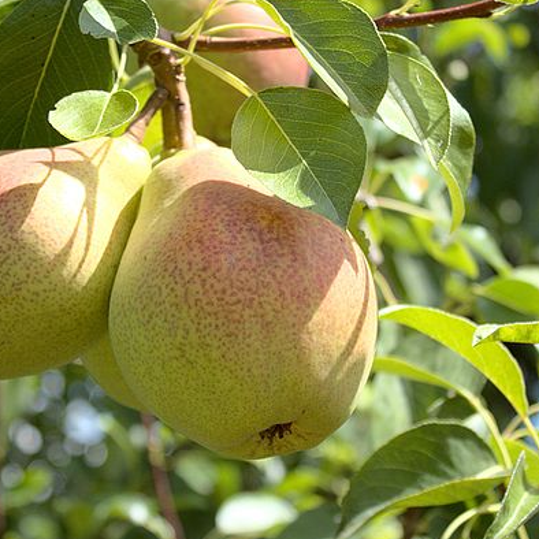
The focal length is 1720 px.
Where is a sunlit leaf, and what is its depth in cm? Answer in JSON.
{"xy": [422, 472], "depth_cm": 56.1}
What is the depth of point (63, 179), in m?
0.493
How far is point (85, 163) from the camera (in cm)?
50.2
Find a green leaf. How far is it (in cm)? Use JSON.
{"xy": [428, 118], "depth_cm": 49.9}
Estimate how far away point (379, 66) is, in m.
0.475
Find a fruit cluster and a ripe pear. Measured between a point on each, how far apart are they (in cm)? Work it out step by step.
Fruit cluster: pixel (156, 264), depth: about 47.6 cm
Ripe pear: pixel (241, 309), depth: about 46.5 cm
Offset in the image plane: about 2.7 cm
Depth offset = 47.6 - 46.5 = 1.1 cm
Straight-line distance = sqrt(offset in the image plane^2 + depth offset^2) = sqrt(2.7^2 + 1.1^2) = 2.9 cm
